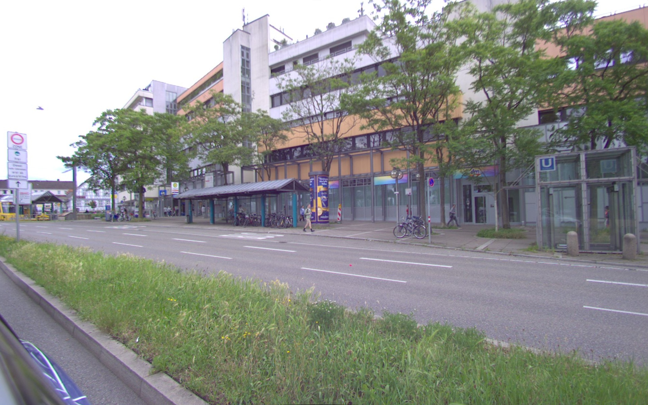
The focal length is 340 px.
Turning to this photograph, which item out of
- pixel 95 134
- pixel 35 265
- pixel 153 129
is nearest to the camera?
pixel 35 265

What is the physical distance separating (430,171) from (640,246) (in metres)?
17.0

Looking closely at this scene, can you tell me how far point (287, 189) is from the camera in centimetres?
2788

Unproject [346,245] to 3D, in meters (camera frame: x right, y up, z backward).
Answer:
(1.31, -2.07, -16.03)

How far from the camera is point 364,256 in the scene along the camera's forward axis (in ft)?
39.4

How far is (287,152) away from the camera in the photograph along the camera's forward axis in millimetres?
43516

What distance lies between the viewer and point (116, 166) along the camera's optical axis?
4319 cm

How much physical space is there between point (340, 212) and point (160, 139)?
22547 millimetres

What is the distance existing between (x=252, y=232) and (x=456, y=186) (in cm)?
1696

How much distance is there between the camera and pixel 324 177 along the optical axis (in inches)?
997

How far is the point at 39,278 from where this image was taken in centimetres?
635

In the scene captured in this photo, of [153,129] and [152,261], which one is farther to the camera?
[153,129]

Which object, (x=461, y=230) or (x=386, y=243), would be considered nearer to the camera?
(x=386, y=243)

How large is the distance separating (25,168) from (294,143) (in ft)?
90.0

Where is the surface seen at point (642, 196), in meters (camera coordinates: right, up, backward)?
(10.44, 0.14, -10.87)

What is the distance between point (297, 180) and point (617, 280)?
83.8ft

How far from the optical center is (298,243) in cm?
1758

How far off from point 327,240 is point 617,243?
1220 centimetres

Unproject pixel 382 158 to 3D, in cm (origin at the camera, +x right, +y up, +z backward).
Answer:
(596, 394, -3157)

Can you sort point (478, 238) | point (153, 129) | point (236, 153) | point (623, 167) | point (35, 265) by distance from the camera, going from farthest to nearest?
point (153, 129) → point (236, 153) → point (478, 238) → point (623, 167) → point (35, 265)

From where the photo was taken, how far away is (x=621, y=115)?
12.8 m

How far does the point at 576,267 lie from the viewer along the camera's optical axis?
376 inches

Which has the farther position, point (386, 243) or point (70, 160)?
point (70, 160)
